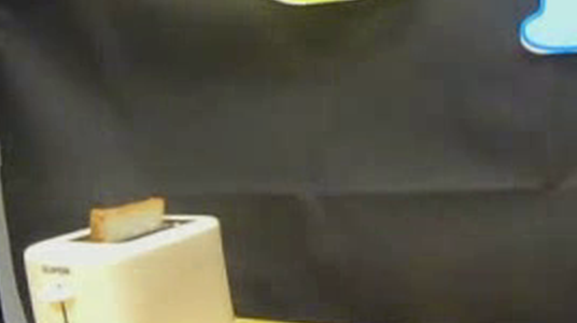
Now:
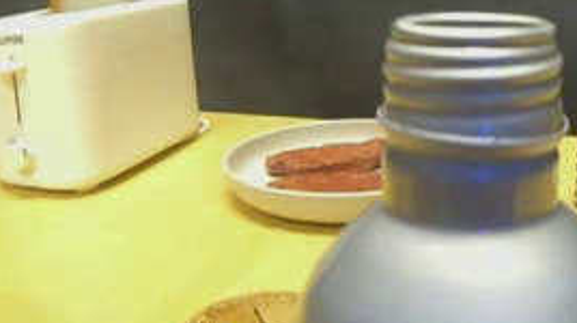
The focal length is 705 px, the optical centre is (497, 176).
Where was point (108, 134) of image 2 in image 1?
out of view
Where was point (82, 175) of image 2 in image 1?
out of view
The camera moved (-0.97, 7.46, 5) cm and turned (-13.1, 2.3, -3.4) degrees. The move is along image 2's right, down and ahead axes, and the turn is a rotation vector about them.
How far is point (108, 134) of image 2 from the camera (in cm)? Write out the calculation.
Same point in image 1: out of view, so can't triangulate
Depth by eye ≈ 55.7 cm
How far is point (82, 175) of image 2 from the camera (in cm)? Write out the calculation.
Same point in image 1: out of view, so can't triangulate
Depth by eye ≈ 53.4 cm
